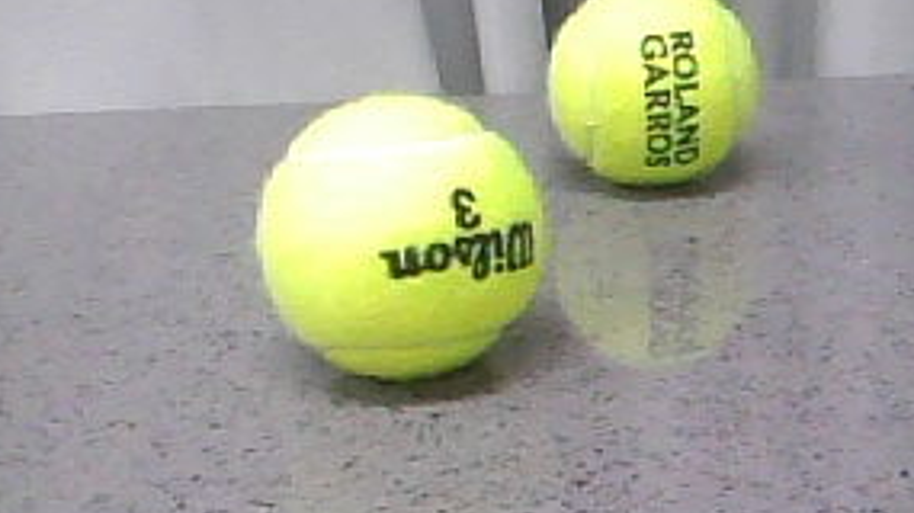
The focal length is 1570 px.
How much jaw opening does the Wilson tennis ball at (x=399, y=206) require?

6.6 centimeters

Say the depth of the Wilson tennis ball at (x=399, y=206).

34.7 centimeters

